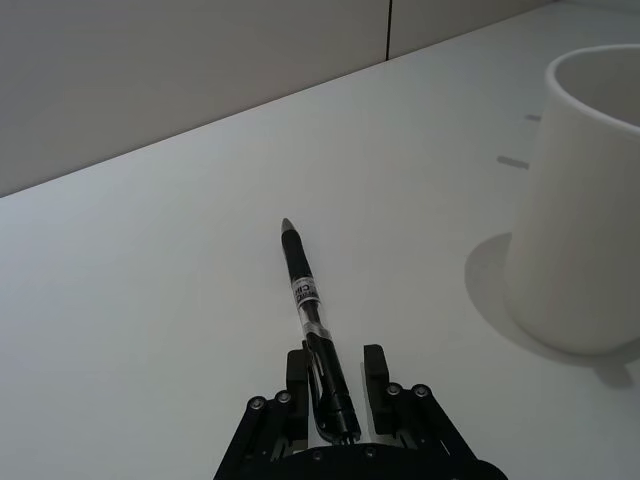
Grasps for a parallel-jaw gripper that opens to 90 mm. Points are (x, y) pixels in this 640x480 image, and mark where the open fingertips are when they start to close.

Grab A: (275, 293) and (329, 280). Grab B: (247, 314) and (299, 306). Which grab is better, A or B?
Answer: A

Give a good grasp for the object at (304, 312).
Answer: [[270, 287], [331, 277]]

